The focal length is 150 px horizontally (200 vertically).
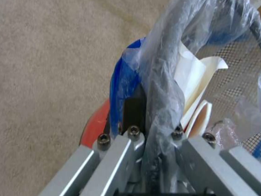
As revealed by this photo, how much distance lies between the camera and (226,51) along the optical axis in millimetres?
179

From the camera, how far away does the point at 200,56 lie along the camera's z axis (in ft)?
0.576

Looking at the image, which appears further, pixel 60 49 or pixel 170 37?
pixel 60 49

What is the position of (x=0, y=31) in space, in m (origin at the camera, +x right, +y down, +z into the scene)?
(-0.386, -0.148, 0.443)

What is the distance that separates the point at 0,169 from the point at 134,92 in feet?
1.268

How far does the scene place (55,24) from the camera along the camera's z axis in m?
0.535

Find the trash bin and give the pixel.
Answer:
(165, 73)

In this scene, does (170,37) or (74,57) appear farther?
(74,57)

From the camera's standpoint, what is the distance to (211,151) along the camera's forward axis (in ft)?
0.244

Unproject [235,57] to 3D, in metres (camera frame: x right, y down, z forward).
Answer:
(0.128, -0.037, 0.180)

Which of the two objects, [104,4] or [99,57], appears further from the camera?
[104,4]

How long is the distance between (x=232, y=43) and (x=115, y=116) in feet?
0.481

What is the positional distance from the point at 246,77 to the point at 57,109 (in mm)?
441

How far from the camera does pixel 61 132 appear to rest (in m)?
0.425

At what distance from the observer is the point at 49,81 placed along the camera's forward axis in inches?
17.99

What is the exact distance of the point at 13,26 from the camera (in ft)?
1.528

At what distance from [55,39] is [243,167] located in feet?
1.874

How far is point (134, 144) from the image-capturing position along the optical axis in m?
0.094
